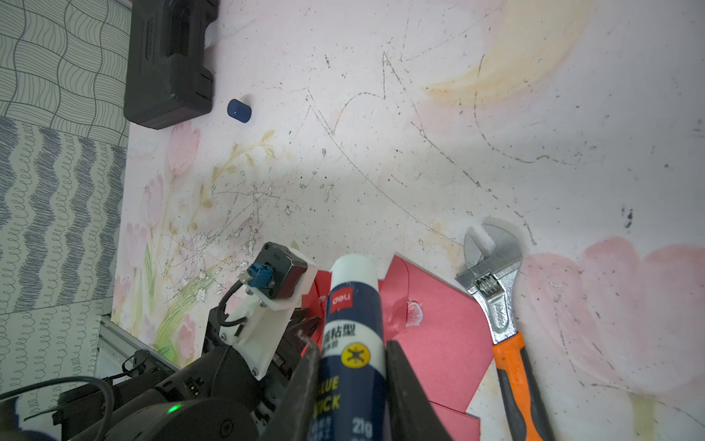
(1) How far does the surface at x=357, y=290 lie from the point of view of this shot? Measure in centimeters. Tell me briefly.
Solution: That's 10.1 centimetres.
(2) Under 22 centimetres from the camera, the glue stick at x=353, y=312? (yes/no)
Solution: yes
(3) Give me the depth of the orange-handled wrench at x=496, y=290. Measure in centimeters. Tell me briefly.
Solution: Maybe 20.2 centimetres.
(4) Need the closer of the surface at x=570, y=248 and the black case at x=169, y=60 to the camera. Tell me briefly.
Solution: The surface at x=570, y=248 is closer.
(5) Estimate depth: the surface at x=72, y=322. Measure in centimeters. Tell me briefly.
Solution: About 56.1 centimetres.
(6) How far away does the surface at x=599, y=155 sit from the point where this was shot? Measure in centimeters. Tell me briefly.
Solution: It's about 18.5 centimetres away.
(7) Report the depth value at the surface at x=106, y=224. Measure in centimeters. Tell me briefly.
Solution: Somewhere near 60.2 centimetres.
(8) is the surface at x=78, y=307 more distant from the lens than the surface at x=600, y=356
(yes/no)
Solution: yes
